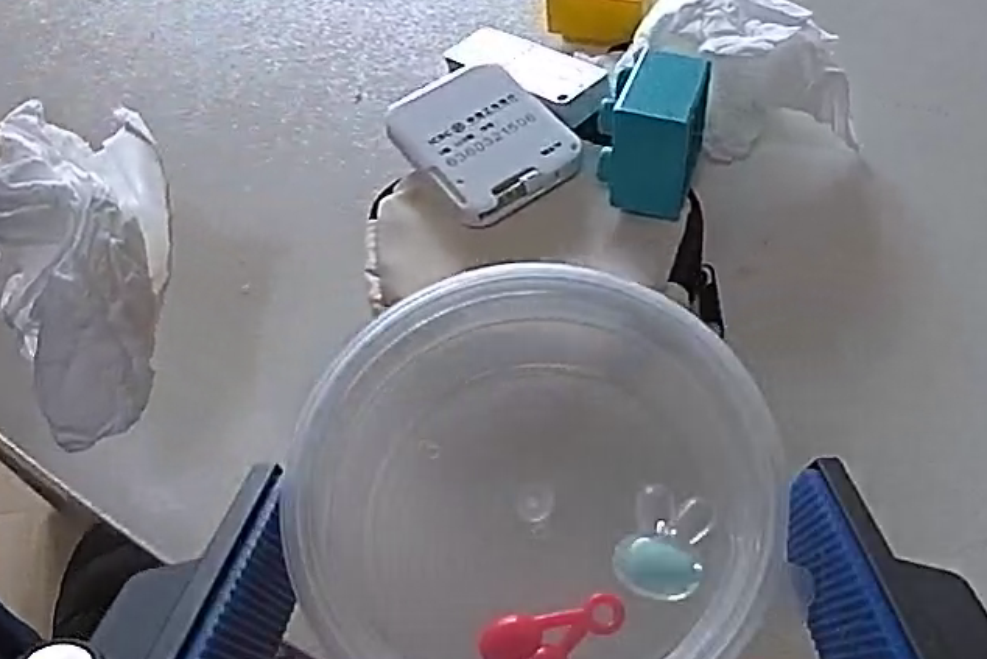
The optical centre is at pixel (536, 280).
- If the camera's axes are x forward, y left, z up, what are the coordinates of the white tissue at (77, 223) relative to the camera, in mm?
= (175, 93, 4)
